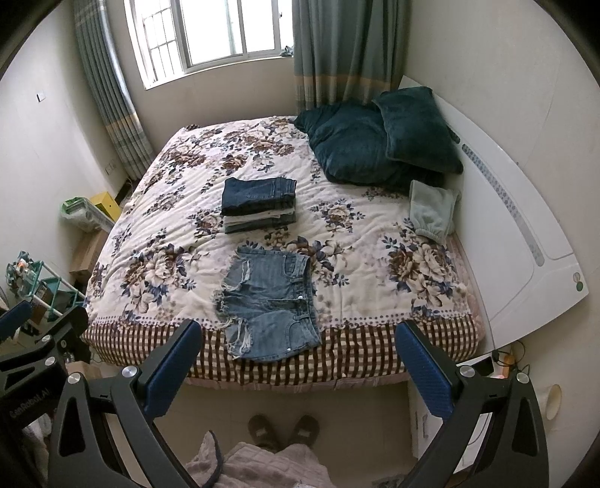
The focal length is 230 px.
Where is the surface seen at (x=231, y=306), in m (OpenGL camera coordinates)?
(-0.241, -0.184, -0.785)

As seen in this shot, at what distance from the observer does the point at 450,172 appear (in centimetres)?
96.3

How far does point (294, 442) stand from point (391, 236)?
108.6 centimetres

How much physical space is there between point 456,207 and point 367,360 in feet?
2.999

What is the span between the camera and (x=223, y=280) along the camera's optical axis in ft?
2.831

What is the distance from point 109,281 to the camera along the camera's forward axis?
2.885 feet

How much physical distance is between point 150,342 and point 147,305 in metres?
0.167

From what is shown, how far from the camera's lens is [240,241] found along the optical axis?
0.981 meters

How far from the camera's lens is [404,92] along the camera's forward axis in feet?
3.622

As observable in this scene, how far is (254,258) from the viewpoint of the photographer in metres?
0.917

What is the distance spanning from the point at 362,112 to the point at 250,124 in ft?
2.926

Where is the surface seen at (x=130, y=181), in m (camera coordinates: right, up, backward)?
(-2.017, 0.867, -2.125)

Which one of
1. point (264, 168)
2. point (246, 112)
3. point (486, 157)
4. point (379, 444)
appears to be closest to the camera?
point (486, 157)

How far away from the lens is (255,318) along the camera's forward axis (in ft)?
2.516

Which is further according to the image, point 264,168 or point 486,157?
point 264,168

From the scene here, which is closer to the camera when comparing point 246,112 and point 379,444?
point 379,444

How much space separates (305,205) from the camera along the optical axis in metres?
1.094

